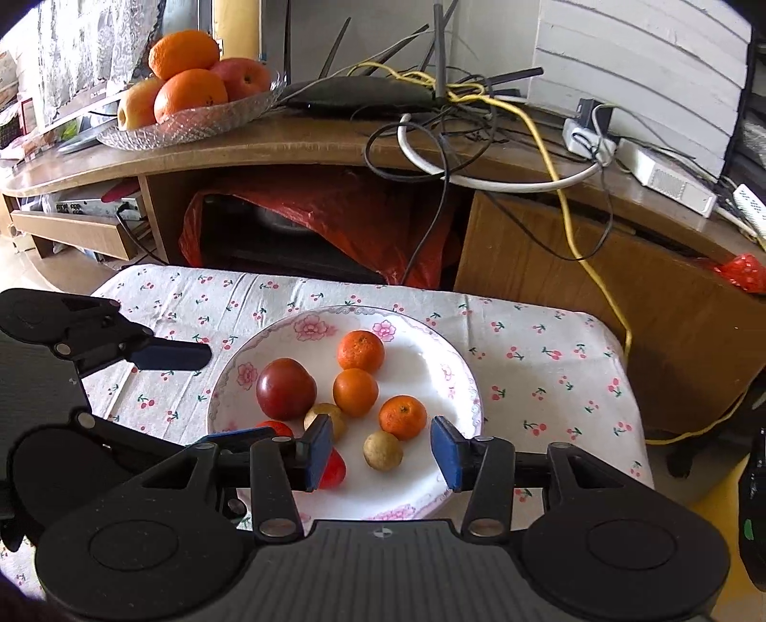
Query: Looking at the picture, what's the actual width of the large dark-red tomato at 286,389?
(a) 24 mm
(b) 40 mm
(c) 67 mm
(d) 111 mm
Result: (b)
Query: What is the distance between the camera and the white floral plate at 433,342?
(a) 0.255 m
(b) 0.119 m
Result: (a)
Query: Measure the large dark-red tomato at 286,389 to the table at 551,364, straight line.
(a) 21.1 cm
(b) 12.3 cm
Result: (a)
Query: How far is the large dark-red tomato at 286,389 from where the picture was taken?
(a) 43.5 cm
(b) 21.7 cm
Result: (b)
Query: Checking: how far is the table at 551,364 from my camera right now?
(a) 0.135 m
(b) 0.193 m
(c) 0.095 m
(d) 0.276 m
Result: (d)
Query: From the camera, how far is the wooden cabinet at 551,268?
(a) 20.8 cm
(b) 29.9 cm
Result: (b)
